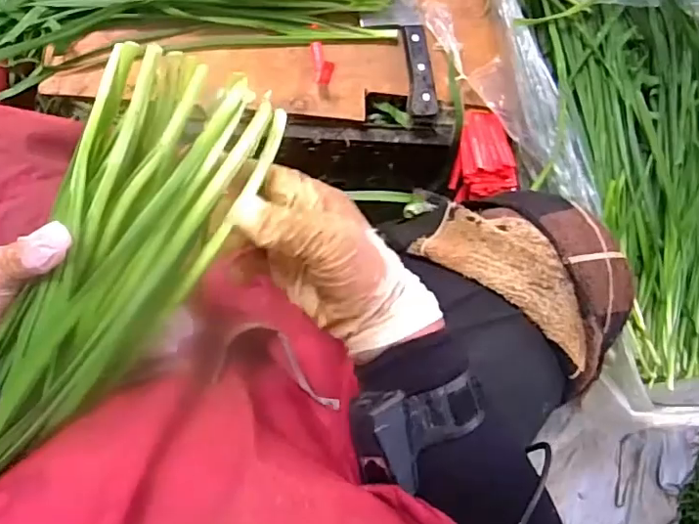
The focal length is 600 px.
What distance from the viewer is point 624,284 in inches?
19.53

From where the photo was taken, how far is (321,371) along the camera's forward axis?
18.00 inches

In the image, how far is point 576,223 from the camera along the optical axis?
49.4 cm

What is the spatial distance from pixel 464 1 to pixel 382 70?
0.142 meters

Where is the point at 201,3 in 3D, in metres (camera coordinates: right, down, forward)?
(-0.136, -0.251, 0.534)

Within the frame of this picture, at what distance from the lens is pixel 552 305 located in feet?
1.517

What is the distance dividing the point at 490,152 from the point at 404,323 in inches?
12.27

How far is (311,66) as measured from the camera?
59.8cm

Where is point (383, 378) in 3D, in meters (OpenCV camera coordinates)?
(0.024, 0.075, 0.389)

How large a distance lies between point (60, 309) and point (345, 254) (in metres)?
0.160

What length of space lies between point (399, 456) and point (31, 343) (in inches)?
8.61

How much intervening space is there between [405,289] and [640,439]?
951mm

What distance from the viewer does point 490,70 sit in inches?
24.16

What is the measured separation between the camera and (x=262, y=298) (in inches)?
19.43

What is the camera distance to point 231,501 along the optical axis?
0.251m

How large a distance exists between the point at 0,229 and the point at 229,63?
30.4 centimetres

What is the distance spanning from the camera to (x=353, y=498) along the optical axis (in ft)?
0.986

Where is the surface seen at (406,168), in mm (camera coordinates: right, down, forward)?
(82, -129, 845)
